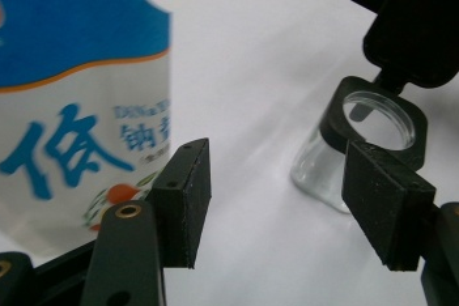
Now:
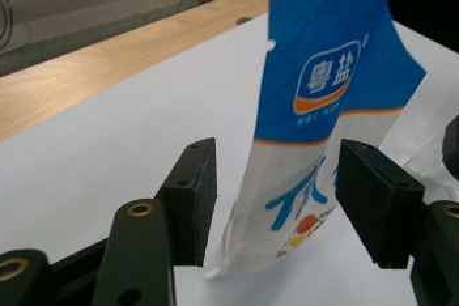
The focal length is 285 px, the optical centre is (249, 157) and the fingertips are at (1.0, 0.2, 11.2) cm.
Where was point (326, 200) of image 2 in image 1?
[132, 167]
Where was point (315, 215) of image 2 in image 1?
[130, 184]
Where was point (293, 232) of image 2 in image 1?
[101, 202]
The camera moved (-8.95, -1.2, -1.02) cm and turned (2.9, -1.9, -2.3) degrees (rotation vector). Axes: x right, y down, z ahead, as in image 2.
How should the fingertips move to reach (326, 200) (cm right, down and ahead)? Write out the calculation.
Same point in image 1: (132, 167)
Lens distortion: small
Corrected for the turn = (132, 167) rotated by (-2.9, 1.9, 2.3) degrees = (142, 177)
Parallax in x = 142 - 326 = -184 px
Pixels from centre = 142 - 249 = -107 px
Depth = (focal length * move right - pixels from centre * move ahead) / parallax = (285 * (-8.95) - (-107) * (-1.02)) / (-184) = (-2550.75 - 109.14) / (-184) = -2659.89 / (-184) = 14.5 cm
Right of the camera = (x - centre x) * depth / focal length = (326 - 249) * 14.5 / 285 = 3.9 cm
Down from the camera = (y - centre y) * depth / focal length = (200 - 157) * 14.5 / 285 = 2.2 cm
Offset = (right, down, depth) - fingertips = (3.9, 2.2, 14.5) - (1.0, 0.2, 11.2) = (2.9, 2.0, 3.3) cm
Is that point where the fingertips would close? no
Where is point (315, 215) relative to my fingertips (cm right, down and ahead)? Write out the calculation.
Same point in image 1: (130, 184)
Lens distortion: small
Corrected for the turn = (130, 184) rotated by (-2.9, 1.9, 2.3) degrees = (139, 194)
Parallax in x = 139 - 315 = -176 px
Pixels from centre = 139 - 249 = -110 px
Depth = (focal length * move right - pixels from centre * move ahead) / parallax = (285 * (-8.95) - (-110) * (-1.02)) / (-176) = (-2550.75 - 112.2) / (-176) = -2662.95 / (-176) = 15.1 cm
Right of the camera = (x - centre x) * depth / focal length = (315 - 249) * 15.1 / 285 = 3.5 cm
Down from the camera = (y - centre y) * depth / focal length = (215 - 157) * 15.1 / 285 = 3.1 cm
Offset = (right, down, depth) - fingertips = (3.5, 3.1, 15.1) - (1.0, 0.2, 11.2) = (2.5, 2.9, 3.9) cm
Is that point where the fingertips would close? no
